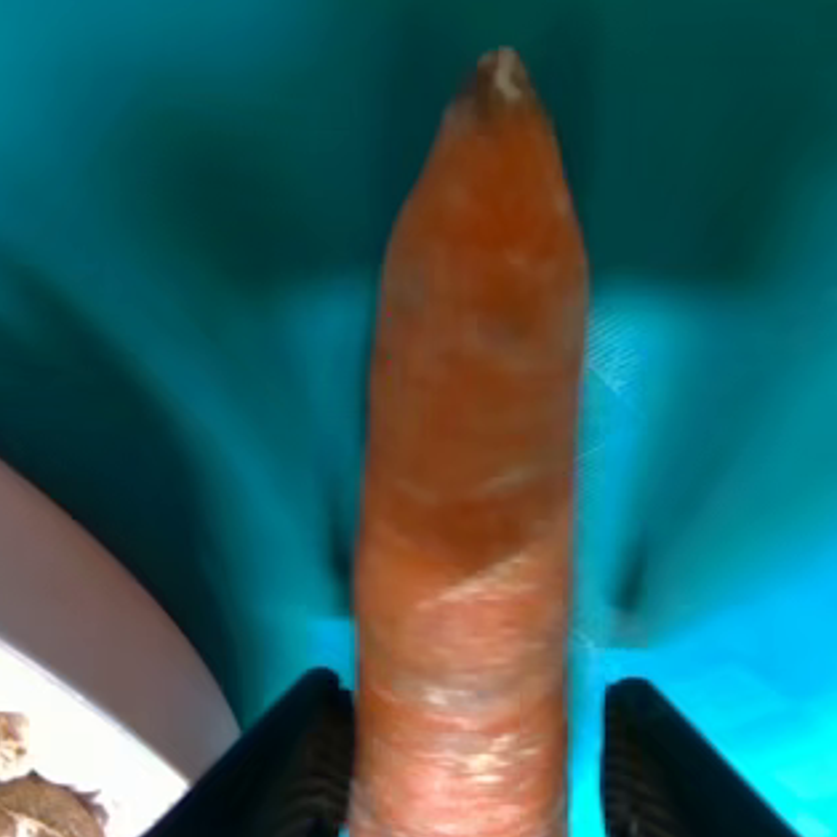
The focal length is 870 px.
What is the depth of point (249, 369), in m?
0.07
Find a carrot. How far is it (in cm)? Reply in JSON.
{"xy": [462, 571], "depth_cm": 6.9}
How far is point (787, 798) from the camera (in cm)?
11.8
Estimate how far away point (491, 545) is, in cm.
6.9
